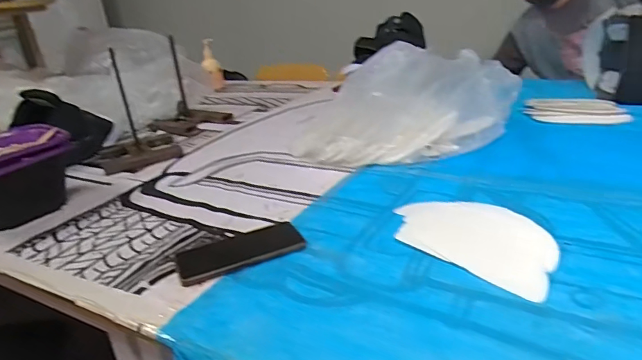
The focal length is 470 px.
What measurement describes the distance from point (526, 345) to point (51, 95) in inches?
40.55

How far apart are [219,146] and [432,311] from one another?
734 millimetres

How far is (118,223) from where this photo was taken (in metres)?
0.781

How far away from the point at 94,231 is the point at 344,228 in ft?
1.335

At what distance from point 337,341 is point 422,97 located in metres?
0.517

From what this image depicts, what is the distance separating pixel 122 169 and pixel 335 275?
0.698 m

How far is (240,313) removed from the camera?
51.4 centimetres

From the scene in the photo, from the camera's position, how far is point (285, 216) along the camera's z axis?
2.344 feet

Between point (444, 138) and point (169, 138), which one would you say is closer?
point (444, 138)

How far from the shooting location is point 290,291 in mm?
531

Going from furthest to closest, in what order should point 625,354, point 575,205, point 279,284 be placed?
point 575,205
point 279,284
point 625,354

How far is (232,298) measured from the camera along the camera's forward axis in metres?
0.540

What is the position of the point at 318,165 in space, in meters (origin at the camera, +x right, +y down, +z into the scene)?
(-0.005, -0.027, 0.913)

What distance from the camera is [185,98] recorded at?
1349 millimetres

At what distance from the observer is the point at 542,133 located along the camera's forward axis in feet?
2.899

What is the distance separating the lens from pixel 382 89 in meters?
0.818

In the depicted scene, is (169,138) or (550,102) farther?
(169,138)

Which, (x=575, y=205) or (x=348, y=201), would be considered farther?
(x=348, y=201)

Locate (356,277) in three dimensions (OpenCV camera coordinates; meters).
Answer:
(0.042, 0.114, 0.553)

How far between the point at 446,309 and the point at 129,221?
53.6 centimetres

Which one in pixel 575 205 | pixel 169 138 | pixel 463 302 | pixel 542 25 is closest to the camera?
pixel 463 302

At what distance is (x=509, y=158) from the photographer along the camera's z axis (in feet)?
2.605

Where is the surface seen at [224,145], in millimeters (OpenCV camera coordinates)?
(-224, -81, 1097)
